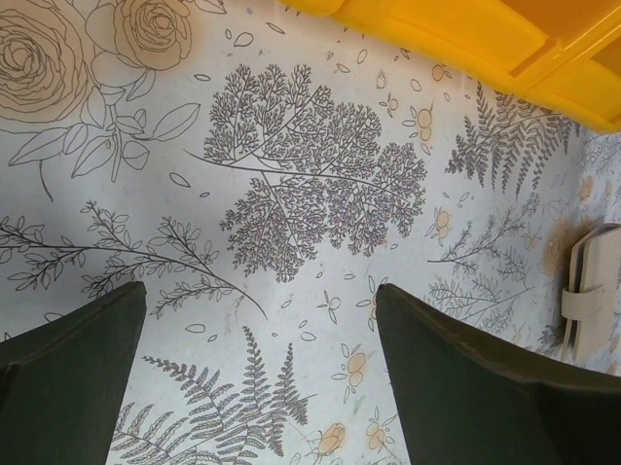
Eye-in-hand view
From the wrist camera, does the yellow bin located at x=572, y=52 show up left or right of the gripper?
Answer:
Right.
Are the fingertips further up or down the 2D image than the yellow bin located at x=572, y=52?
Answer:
Down.
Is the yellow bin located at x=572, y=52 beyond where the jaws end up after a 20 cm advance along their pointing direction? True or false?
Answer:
False.
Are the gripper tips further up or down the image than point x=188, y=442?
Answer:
Up.
